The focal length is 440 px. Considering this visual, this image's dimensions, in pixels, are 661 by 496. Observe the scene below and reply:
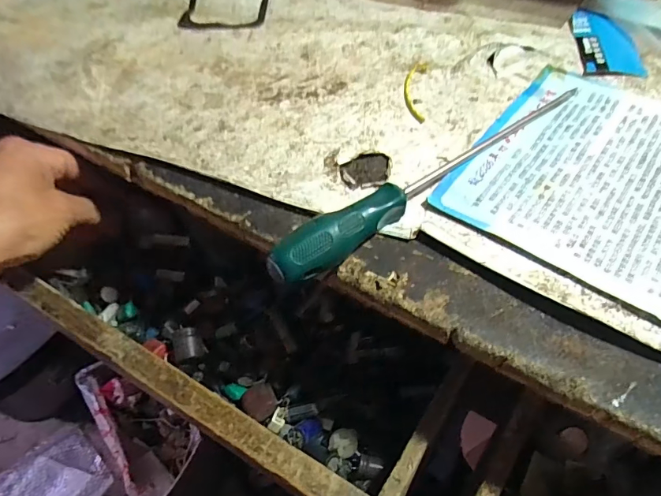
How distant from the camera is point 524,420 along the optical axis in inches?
11.37

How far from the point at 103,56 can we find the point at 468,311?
38.5 centimetres

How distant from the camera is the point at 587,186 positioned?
0.292 m

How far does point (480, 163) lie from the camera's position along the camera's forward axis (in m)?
0.312

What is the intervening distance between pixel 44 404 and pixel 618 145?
1164mm

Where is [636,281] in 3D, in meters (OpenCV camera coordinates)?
(0.184, 0.019, 0.241)

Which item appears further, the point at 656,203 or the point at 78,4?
the point at 78,4

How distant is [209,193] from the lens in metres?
0.323

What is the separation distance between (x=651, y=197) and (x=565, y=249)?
84 mm

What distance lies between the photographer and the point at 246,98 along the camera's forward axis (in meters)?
0.382

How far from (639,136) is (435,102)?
0.522 ft

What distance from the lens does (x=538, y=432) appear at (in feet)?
1.080

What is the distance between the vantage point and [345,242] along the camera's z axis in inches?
10.28

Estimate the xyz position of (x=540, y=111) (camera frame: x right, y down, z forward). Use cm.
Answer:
(16.9, -10.9, 34.3)

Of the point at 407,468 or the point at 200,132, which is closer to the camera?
the point at 407,468

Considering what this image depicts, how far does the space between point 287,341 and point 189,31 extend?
30.1 cm

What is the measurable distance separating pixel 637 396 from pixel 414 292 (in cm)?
13.3

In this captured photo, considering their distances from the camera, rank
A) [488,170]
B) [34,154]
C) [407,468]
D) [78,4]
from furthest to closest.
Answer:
1. [78,4]
2. [34,154]
3. [488,170]
4. [407,468]

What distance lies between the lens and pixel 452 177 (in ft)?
1.006

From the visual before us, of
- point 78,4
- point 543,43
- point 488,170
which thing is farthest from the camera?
point 78,4

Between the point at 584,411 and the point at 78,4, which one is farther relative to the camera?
the point at 78,4

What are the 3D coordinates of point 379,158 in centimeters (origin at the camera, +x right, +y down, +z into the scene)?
(3.8, -6.5, 32.9)

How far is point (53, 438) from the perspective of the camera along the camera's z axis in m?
1.071
